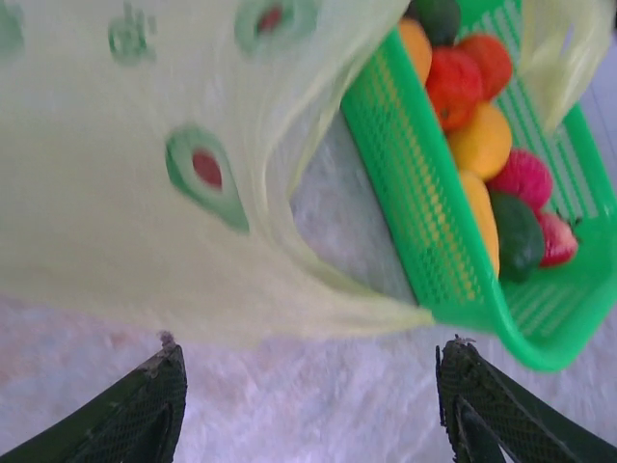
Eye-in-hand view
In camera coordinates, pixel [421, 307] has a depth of 33cm.
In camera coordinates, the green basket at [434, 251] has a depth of 29cm.
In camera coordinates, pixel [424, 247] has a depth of 30cm.
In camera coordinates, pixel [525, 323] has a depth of 31cm.
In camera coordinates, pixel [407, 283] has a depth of 33cm.
